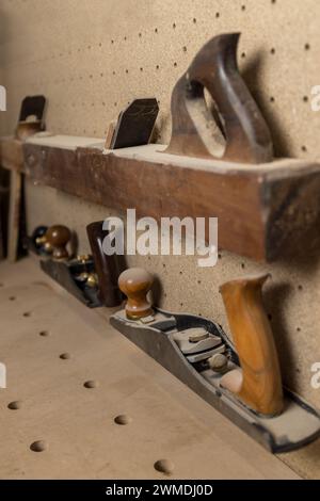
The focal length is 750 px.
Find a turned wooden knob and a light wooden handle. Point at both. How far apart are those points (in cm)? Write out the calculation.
Turned wooden knob: pixel (137, 292), depth ≈ 77.5 cm
Light wooden handle: pixel (253, 346), depth ≈ 61.0 cm
Offset across the image ≈ 10.5 cm
Depth offset = 77.5 − 61.0 = 16.5 cm
Distance = √(offset across the image² + depth offset²) = √(10.5² + 16.5²) = 19.6 cm
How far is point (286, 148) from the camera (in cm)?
61.2
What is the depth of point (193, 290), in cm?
76.7
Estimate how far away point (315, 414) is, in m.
0.62
